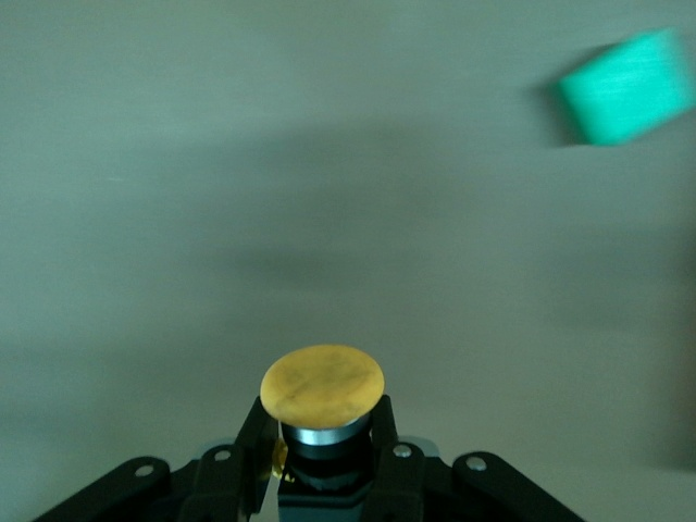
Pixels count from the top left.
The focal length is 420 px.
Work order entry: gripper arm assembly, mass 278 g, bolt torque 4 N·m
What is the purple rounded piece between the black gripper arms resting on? It's yellow, not purple, and sits on a silver-and-black cylinder.
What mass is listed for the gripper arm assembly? 278 g
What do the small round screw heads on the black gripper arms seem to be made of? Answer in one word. Metal
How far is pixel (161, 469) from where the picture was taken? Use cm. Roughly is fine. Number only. 11
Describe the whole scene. A black gripper reaches in from the bottom edge, with a yellow rounded piece on a silver-and-black cylinder between its arms. A blurry teal block lies on a plain grey-green surface at the upper right. The rest of the surface is empty apart from soft shadows.
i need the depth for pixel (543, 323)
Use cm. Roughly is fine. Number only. 35
